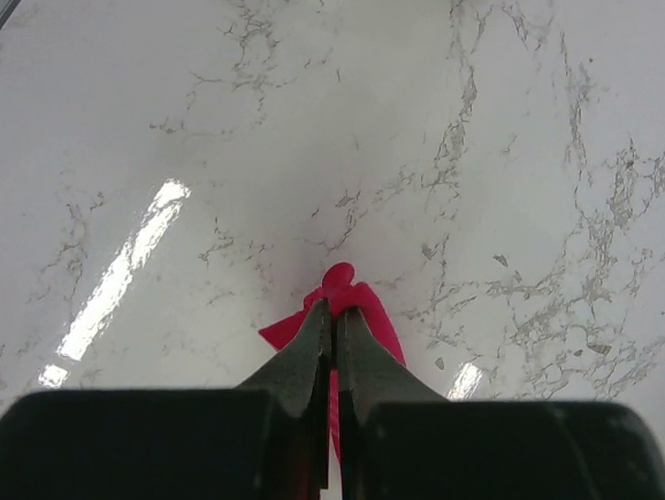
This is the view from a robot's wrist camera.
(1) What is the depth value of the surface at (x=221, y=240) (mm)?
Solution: 291mm
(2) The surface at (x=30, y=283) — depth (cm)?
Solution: 26.7cm
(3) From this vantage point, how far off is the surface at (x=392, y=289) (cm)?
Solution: 32.3cm
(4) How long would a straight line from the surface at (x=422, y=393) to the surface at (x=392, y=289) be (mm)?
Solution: 247mm
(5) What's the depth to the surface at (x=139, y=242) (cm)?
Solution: 27.9cm
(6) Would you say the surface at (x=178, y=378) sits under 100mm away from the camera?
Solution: no
